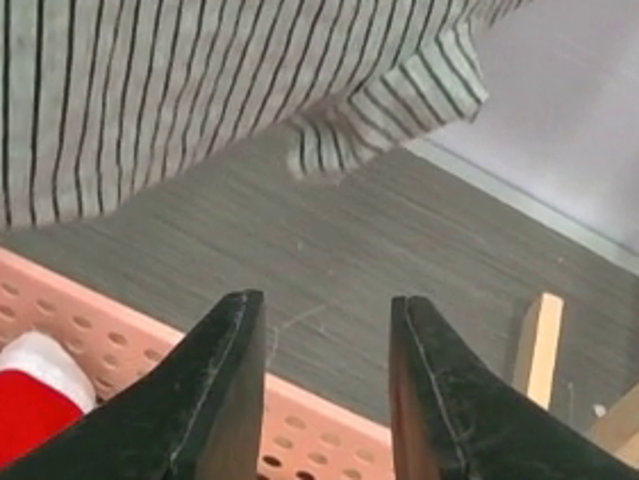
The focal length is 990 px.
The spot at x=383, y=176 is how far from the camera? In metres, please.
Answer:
I'd say 0.573 m.
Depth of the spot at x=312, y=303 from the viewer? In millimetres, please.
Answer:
Its depth is about 504 mm.
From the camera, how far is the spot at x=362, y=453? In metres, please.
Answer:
Close to 0.381 m.
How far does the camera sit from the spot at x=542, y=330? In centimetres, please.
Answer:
About 51.2 cm from the camera.
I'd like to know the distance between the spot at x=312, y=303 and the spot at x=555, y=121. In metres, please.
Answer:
Straight line: 0.190 m.
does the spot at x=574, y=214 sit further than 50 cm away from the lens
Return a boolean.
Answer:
True
